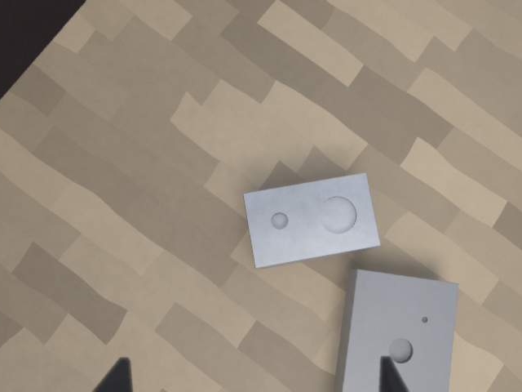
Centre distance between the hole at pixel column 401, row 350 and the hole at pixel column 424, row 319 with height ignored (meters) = 0.033
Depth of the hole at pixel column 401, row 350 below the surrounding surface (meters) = 0.009
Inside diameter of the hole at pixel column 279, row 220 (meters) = 0.014
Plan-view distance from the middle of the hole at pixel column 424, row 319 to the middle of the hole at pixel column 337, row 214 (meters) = 0.116
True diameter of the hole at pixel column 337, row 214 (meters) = 0.032
